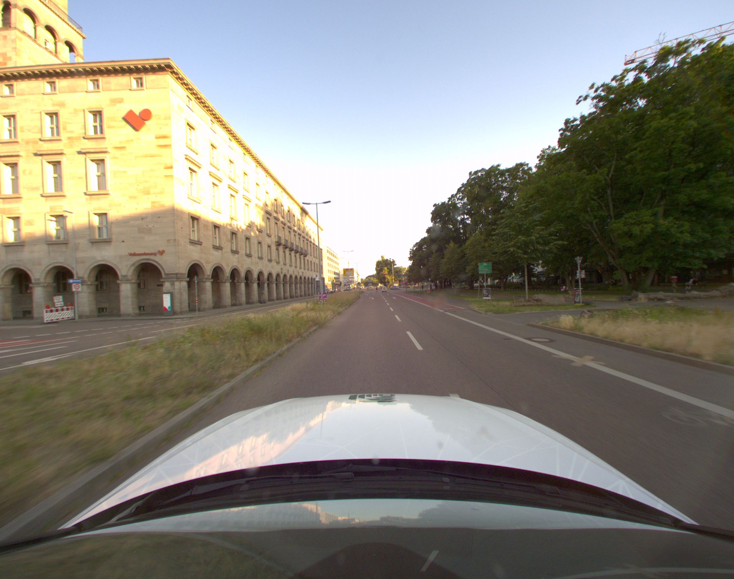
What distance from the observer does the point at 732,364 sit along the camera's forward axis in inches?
193

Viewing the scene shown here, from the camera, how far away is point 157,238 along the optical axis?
905 inches

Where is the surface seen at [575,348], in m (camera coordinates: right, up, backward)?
(5.07, -1.41, -6.89)

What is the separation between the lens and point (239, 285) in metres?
33.7

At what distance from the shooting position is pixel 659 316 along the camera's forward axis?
8.84m

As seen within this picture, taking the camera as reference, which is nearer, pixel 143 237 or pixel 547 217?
pixel 547 217

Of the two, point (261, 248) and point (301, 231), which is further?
point (301, 231)

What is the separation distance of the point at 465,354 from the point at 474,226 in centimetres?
3712

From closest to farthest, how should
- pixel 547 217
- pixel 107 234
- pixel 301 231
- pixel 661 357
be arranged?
pixel 661 357, pixel 547 217, pixel 107 234, pixel 301 231

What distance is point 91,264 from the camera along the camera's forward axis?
2315cm

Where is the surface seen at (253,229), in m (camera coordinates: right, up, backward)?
(-15.33, 8.04, -38.13)

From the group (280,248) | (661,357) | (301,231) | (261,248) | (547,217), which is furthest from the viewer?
(301,231)

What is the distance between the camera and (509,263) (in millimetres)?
35902

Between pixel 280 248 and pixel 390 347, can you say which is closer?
pixel 390 347

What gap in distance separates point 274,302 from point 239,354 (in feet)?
134

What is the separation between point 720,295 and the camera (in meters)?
16.9

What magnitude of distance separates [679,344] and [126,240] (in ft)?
104

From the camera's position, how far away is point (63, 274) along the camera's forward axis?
89.0 ft

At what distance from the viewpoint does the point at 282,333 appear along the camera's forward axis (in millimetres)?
7549

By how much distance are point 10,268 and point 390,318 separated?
3200 centimetres

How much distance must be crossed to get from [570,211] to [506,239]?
404cm

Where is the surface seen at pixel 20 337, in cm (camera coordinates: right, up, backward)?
(-1651, -226, -1357)

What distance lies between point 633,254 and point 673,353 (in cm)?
1919
